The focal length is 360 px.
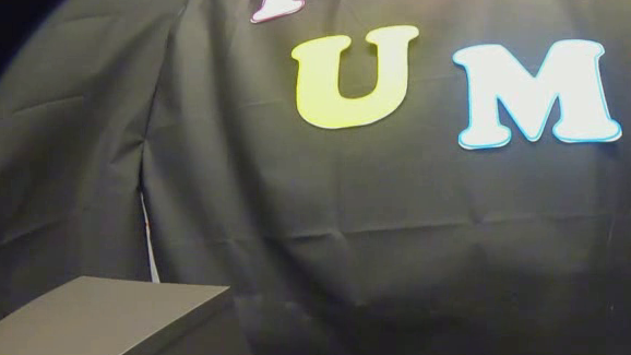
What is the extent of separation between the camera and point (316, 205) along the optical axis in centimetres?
86.9

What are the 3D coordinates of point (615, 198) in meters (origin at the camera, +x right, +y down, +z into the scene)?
(0.600, 0.013, 0.549)

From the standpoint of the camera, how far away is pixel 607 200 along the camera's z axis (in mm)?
555

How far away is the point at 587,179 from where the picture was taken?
0.578 m

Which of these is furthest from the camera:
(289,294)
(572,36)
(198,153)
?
(198,153)

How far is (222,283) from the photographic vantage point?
37.53 inches

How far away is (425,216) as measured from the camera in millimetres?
741

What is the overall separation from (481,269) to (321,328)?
0.448m

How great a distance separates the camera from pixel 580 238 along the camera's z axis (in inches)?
22.51

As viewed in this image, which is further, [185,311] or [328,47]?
[328,47]

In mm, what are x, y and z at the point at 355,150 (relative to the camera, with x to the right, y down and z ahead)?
(90, -72, 847)

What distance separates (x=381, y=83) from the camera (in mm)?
851

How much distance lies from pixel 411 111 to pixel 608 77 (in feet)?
1.532

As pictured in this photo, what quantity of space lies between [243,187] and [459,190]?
550 millimetres

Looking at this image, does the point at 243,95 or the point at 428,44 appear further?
the point at 243,95

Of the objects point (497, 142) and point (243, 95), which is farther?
point (243, 95)

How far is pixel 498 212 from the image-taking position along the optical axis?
2.178 ft

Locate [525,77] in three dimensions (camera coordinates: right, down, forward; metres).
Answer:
(0.422, -0.285, 0.677)

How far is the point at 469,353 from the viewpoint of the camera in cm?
65.1

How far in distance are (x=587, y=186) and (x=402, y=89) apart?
49.3 cm

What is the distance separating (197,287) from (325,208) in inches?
21.75

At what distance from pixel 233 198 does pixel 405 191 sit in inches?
18.31

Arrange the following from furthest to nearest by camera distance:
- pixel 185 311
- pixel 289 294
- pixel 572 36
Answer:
pixel 289 294 → pixel 572 36 → pixel 185 311
